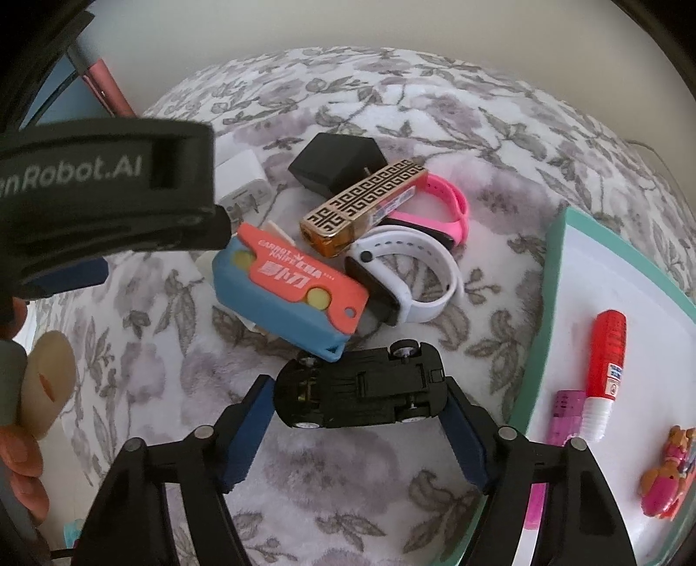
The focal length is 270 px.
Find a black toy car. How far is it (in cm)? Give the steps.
Position in the image: (361, 392)
Opposite edges: (354, 351), (365, 426)
Size in the image = sqrt((365 - 354)^2 + (426 - 351)^2) = 76 px
Real size ≈ 3.1 cm
Distance = focal length * real size / size in the image = 270 * 3.1 / 76 = 11.0 cm
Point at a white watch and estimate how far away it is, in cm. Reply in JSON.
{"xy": [418, 279], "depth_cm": 14.4}
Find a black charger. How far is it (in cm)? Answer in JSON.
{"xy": [335, 161], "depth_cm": 13.8}
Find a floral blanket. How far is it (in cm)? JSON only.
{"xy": [348, 479], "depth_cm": 11.5}
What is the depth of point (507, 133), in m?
0.173
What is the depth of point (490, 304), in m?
0.134
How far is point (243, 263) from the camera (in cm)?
10.4
